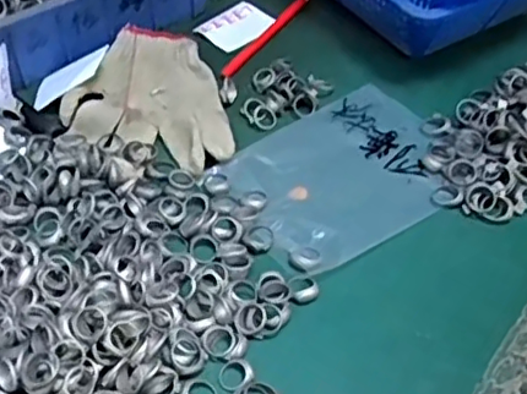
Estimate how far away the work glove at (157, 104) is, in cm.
60.0
